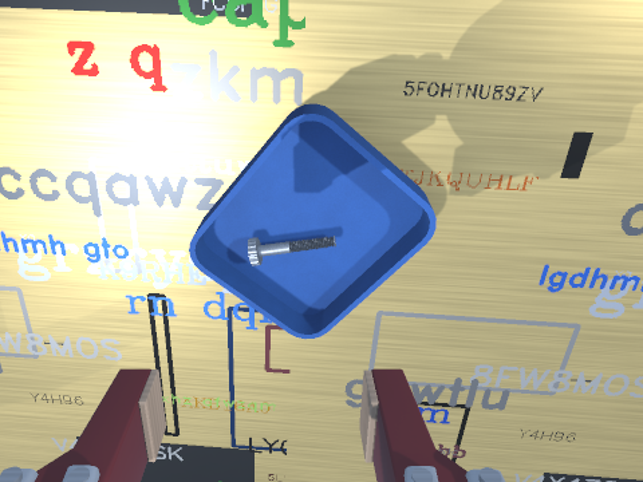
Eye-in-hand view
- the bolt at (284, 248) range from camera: 0.25 m
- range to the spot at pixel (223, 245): 0.26 m
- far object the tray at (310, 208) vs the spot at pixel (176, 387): the spot at pixel (176, 387)
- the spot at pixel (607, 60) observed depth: 0.22 m
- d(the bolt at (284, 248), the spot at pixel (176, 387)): 0.13 m
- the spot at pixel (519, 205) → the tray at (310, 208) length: 0.10 m
